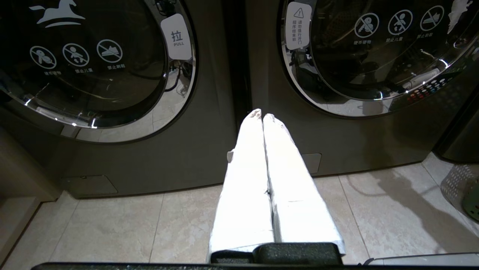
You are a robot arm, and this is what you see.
**The laundry basket located at (459, 185) is where the label has to end up. Which way does it move, left or right? Format: JSON**
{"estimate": "right"}

**Based on the image, is the label less than 2.5 centimetres across? Format: JSON**
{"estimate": false}

**Relative to the camera, is the label closer or farther than the laundry basket located at (459, 185)? Format: JSON**
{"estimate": "closer"}

**is the label down or up from the laundry basket located at (459, 185) in the photo? one word answer
Format: JSON**
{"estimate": "up"}

